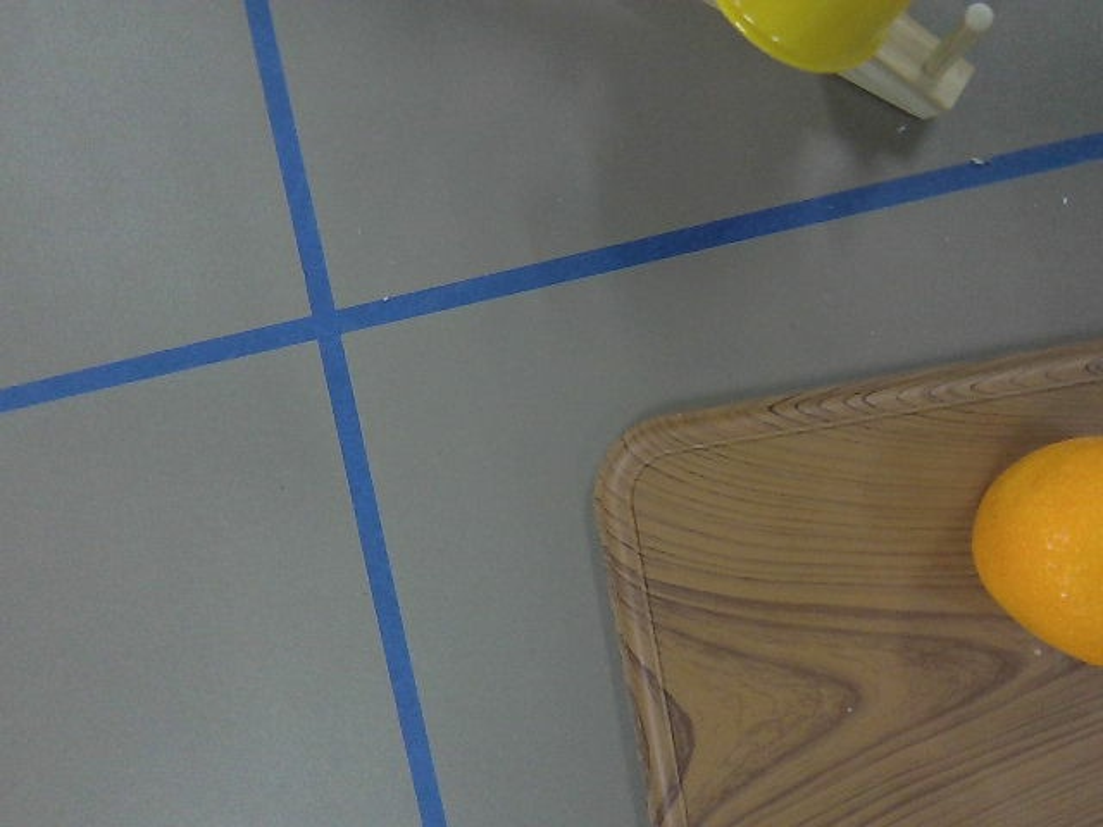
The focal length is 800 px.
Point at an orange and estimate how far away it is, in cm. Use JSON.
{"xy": [1048, 552], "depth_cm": 25.1}
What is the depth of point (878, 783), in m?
0.302
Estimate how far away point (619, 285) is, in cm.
32.0
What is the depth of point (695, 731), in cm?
30.6
